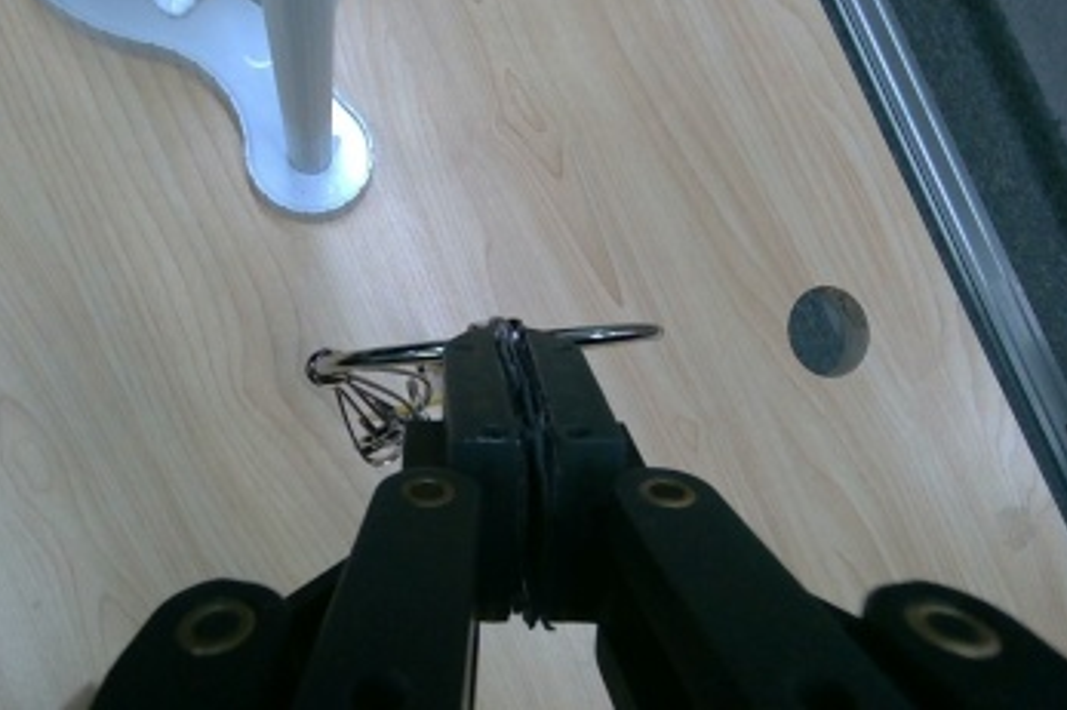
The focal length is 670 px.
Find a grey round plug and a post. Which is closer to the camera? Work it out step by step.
Grey round plug: pixel (825, 333), depth ≈ 35.7 cm
Post: pixel (296, 66), depth ≈ 20.8 cm
Compare the depths: 20.8 < 35.7
Closer to the camera: post
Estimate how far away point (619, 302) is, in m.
0.338
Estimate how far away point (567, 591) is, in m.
0.079
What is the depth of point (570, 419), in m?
0.082
